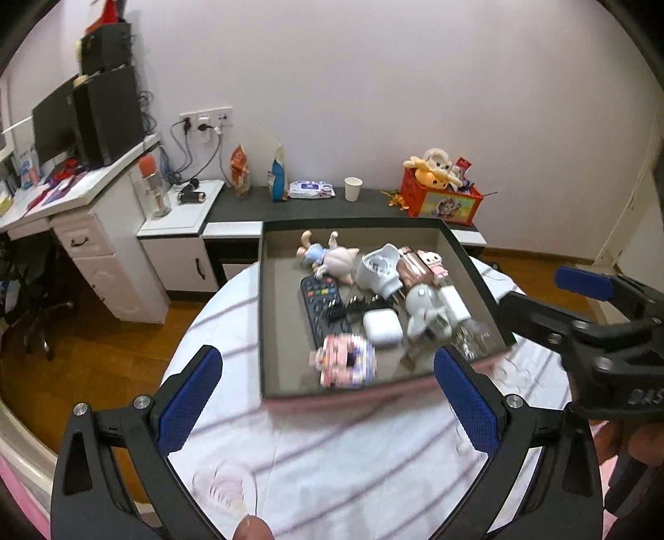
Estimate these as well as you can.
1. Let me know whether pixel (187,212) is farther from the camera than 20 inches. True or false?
true
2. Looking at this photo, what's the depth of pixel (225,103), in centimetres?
~82.7 centimetres
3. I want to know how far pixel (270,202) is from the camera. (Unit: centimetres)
~102.6 centimetres
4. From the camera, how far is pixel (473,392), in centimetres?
~7.2 centimetres
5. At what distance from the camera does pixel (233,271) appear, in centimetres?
~100.9 centimetres
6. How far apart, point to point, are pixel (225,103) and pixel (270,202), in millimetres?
~488 millimetres
